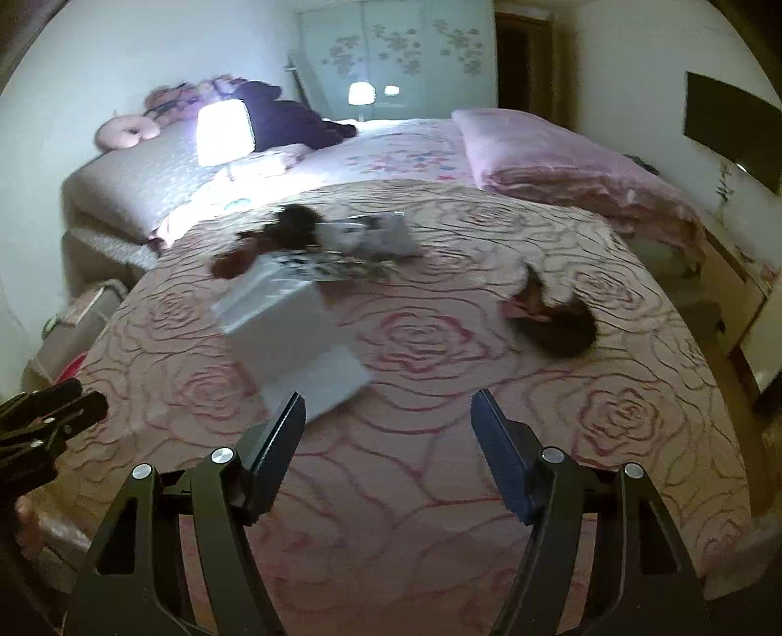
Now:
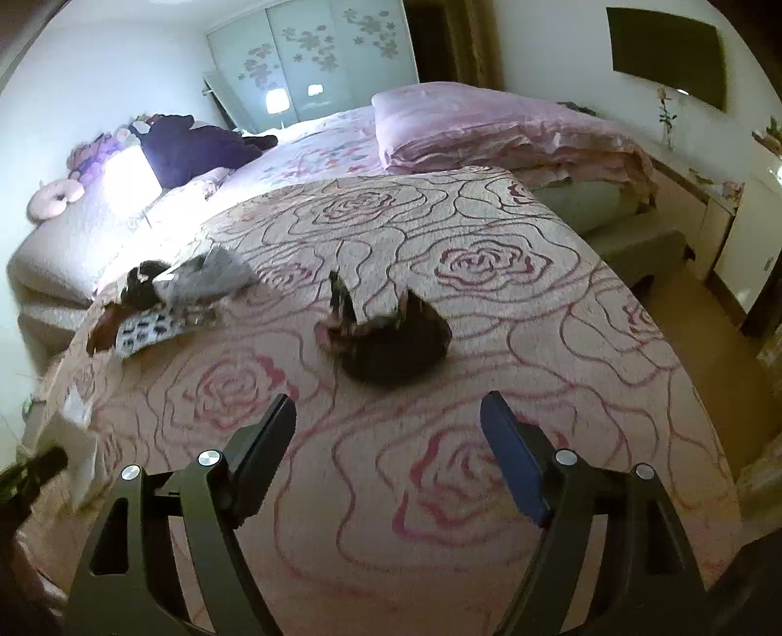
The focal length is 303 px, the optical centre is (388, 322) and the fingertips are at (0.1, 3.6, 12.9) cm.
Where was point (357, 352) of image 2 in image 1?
[550, 326]
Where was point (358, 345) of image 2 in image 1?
[553, 320]
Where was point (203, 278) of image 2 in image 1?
[380, 236]
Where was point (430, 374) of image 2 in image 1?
[584, 354]
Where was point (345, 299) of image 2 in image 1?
[538, 286]
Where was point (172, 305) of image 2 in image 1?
[348, 251]
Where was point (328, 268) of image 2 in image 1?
[490, 261]
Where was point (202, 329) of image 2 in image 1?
[367, 282]
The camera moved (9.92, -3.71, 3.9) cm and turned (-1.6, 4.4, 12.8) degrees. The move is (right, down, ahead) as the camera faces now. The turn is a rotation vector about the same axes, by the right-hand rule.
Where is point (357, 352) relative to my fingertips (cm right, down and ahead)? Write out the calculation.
Same point in image 1: (550, 326)
Lens distortion: too large to triangulate
Depth ≈ 13.6 cm
Right of the camera = (x - centre x) * depth / focal length = (357 - 388) * 13.6 / 303 = -1.4 cm
Down from the camera = (y - centre y) * depth / focal length = (352 - 322) * 13.6 / 303 = 1.3 cm
Offset = (right, down, depth) - fingertips = (-1.4, 1.3, 13.6) - (0.1, 3.6, 12.9) = (-1.5, -2.3, 0.7) cm
Would the fingertips close on that exact spot? no
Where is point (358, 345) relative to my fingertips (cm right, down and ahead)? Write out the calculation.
Same point in image 1: (553, 320)
Lens distortion: too large to triangulate
Depth ≈ 13.6 cm
Right of the camera = (x - centre x) * depth / focal length = (358 - 388) * 13.6 / 303 = -1.3 cm
Down from the camera = (y - centre y) * depth / focal length = (345 - 322) * 13.6 / 303 = 1.0 cm
Offset = (right, down, depth) - fingertips = (-1.3, 1.0, 13.6) - (0.1, 3.6, 12.9) = (-1.4, -2.6, 0.7) cm
Would the fingertips close on that exact spot? no
